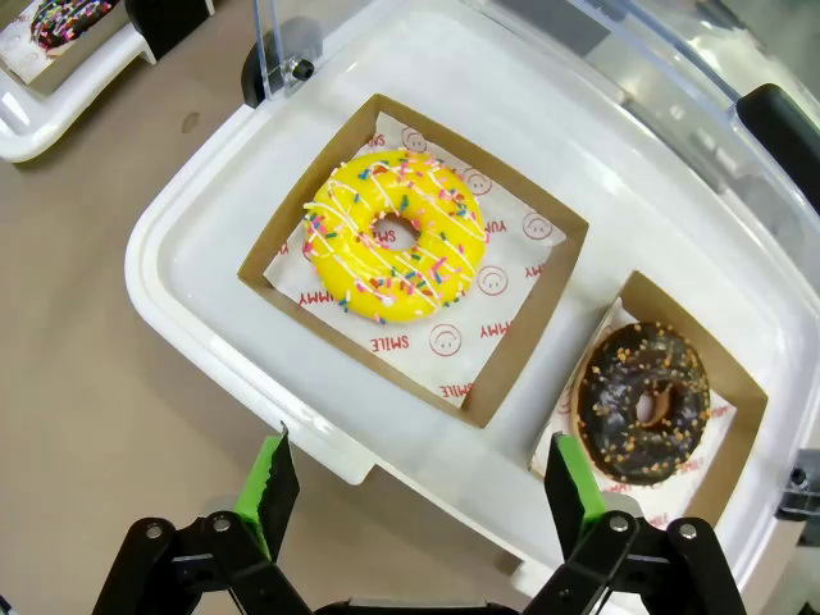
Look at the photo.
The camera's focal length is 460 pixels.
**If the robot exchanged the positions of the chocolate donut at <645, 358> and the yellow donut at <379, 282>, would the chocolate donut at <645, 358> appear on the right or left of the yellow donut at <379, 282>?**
left

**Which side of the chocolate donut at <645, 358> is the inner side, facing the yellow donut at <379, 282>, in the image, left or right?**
left

